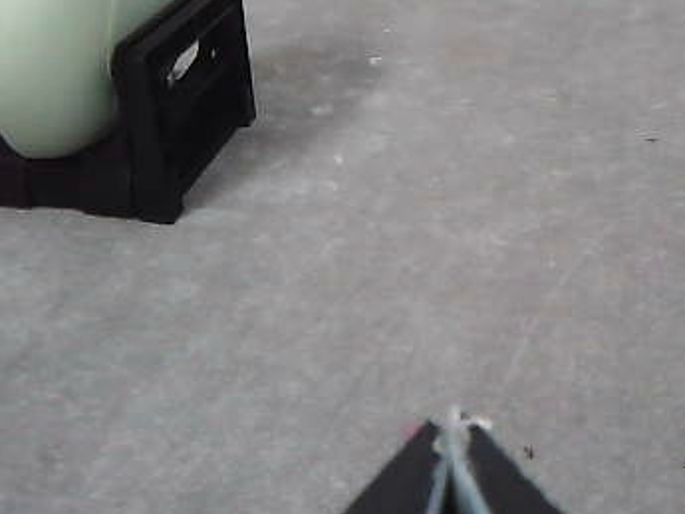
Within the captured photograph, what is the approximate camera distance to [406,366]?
322 millimetres

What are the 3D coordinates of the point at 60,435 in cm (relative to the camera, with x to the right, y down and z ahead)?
(-8.9, 5.8, 30.3)

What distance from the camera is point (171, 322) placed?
35.1 centimetres

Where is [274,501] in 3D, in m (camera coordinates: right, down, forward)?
(-0.020, 0.073, 0.273)

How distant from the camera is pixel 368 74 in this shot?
0.553m

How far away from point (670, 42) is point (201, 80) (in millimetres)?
324

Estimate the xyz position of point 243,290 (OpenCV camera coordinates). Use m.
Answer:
(-0.039, 0.014, 0.366)

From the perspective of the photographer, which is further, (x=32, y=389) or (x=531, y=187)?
(x=531, y=187)

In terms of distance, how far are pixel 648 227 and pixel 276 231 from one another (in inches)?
6.57

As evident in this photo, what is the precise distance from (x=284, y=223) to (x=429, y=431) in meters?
0.291

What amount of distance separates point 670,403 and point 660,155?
7.61 inches

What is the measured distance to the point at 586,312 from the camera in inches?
13.44

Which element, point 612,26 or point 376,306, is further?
point 612,26

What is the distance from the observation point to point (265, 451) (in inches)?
11.45

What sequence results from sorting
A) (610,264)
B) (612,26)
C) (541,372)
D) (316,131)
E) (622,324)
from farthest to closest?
(612,26)
(316,131)
(610,264)
(622,324)
(541,372)

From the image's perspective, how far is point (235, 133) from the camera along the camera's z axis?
0.489 m

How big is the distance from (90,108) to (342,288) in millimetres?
130

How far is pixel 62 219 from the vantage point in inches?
16.50

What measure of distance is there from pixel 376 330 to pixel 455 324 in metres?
0.031

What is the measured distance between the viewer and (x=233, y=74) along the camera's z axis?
1.559ft

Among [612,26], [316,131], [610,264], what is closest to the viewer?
[610,264]

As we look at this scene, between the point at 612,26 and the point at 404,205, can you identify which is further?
the point at 612,26

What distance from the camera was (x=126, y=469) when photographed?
28.8 cm
